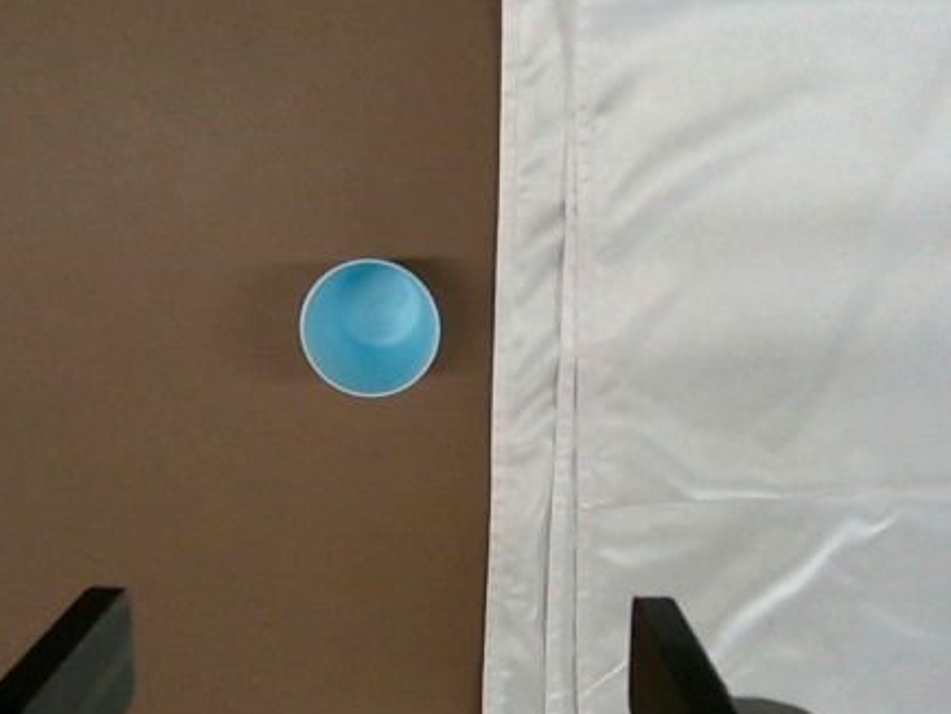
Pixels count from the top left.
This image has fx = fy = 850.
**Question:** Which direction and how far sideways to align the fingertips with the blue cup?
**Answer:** Left: 33 mm.

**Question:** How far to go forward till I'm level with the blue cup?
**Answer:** 380 mm.

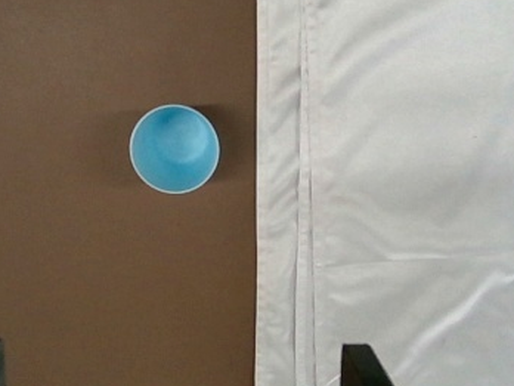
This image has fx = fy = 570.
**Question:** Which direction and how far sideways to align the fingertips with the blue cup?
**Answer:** Left: 26 mm.

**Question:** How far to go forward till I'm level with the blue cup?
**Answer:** 404 mm.

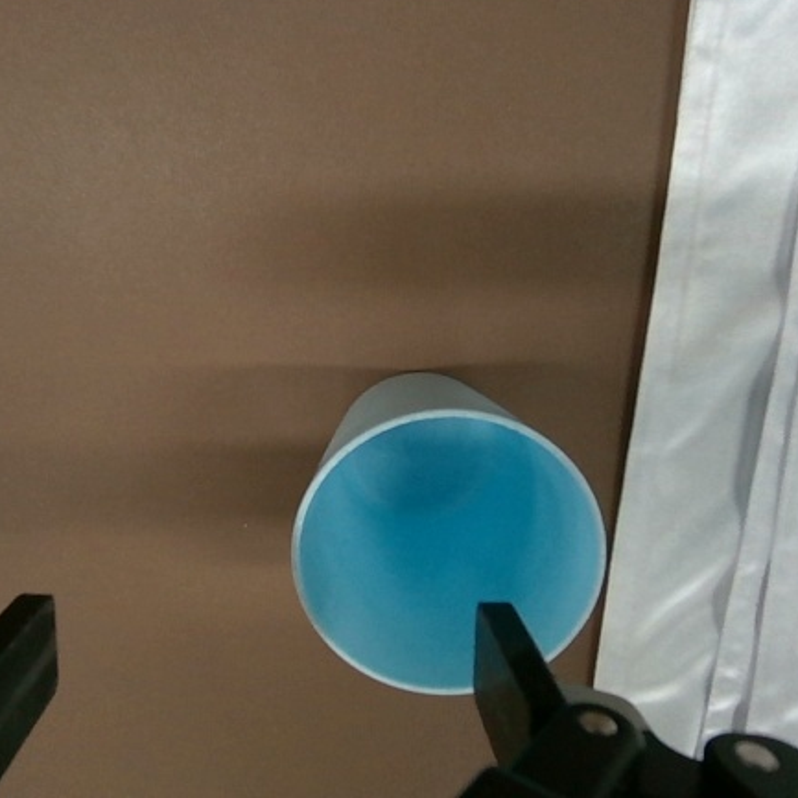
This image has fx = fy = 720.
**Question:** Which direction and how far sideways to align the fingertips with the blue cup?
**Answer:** Right: 56 mm.

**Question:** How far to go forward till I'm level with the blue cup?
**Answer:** 93 mm.

